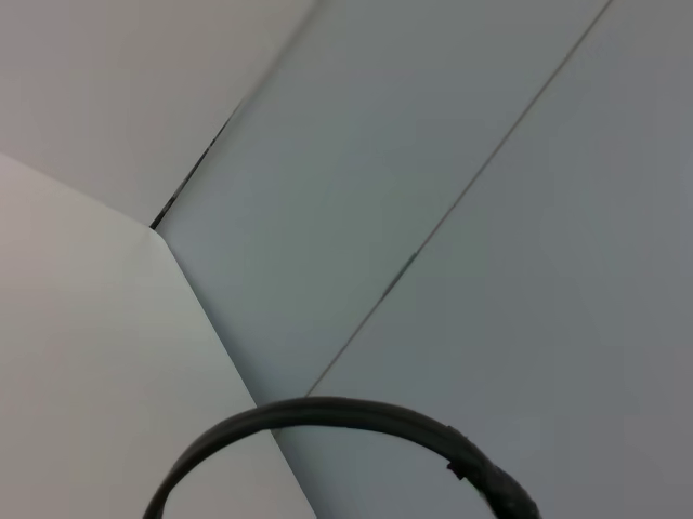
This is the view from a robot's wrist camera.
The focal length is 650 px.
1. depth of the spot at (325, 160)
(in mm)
approx. 685 millimeters
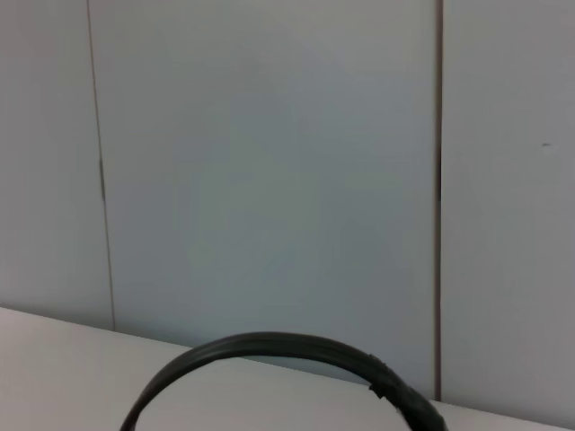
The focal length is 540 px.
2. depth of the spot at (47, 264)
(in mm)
approx. 700 millimeters
